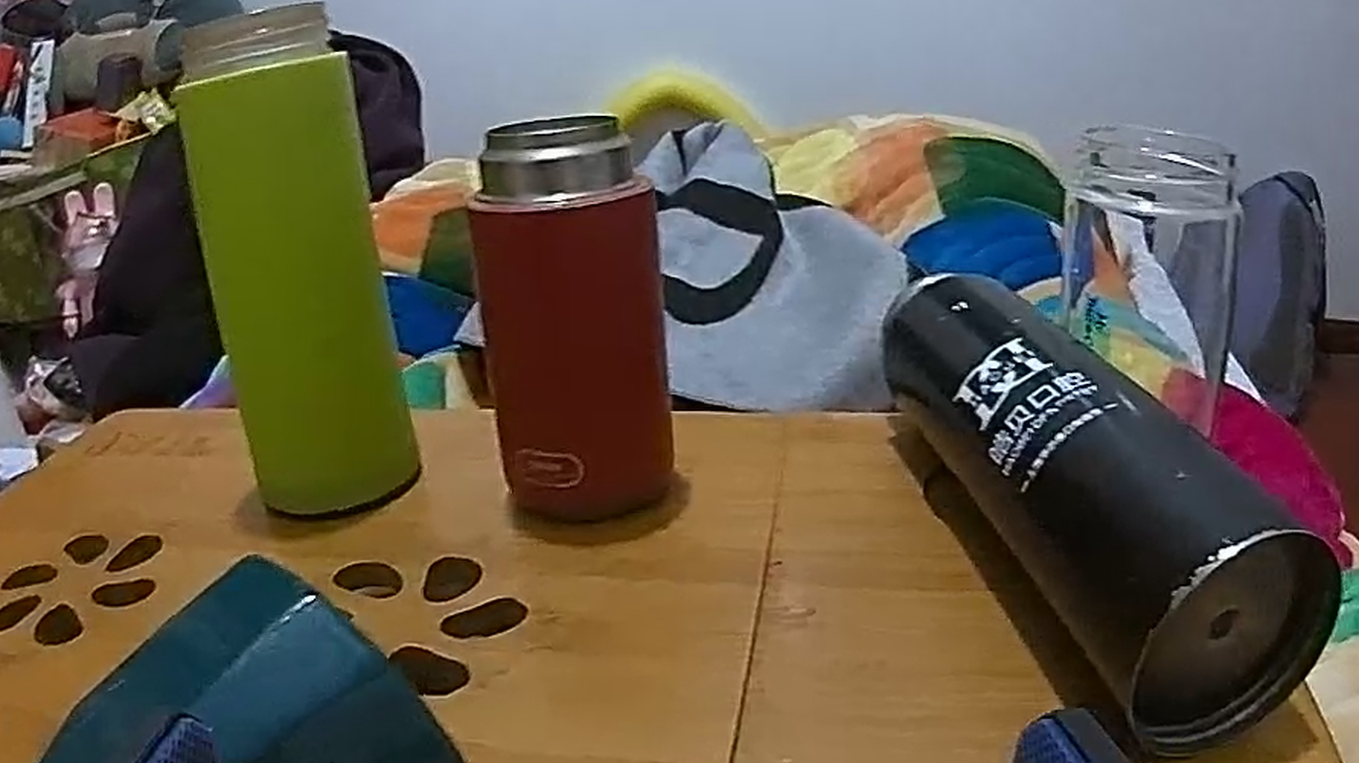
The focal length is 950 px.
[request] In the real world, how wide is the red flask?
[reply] Around 57 millimetres across.
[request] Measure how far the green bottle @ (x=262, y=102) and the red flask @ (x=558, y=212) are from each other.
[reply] 106 millimetres or so.
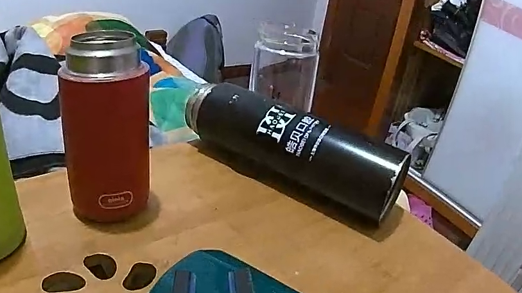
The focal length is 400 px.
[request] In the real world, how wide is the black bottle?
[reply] Around 55 millimetres across.
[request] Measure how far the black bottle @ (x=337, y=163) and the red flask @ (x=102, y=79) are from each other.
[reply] 180 millimetres or so.
